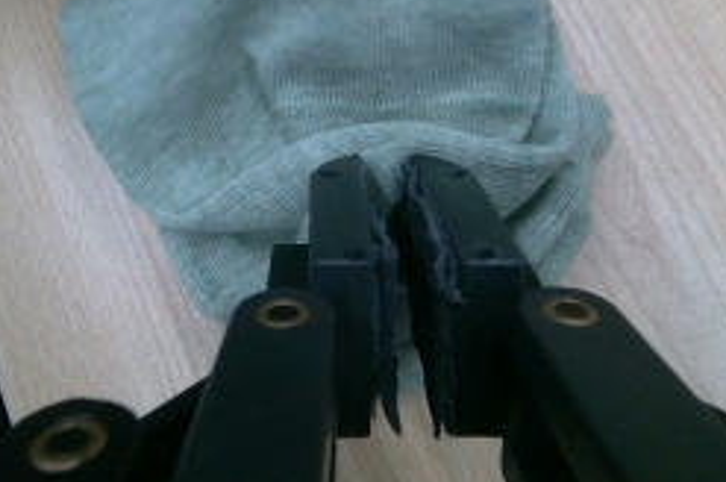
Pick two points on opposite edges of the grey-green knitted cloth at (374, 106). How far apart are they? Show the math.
Physical size ≈ 6.8 cm
Edge pixels: (123, 184), (561, 50)
Apparent size = √((561 − 123)² + (184 − 50)²) = 458 px
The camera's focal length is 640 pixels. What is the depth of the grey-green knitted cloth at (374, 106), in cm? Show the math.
Distance = focal length × physical size ÷ apparent size = 640 × 6.8 ÷ 458 = 9.5 cm
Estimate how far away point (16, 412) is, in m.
0.118
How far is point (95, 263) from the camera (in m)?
0.125
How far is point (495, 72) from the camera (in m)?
0.092
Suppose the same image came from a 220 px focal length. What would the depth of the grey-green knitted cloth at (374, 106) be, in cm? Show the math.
Distance = focal length × physical size ÷ apparent size = 220 × 6.8 ÷ 458 = 3.3 cm
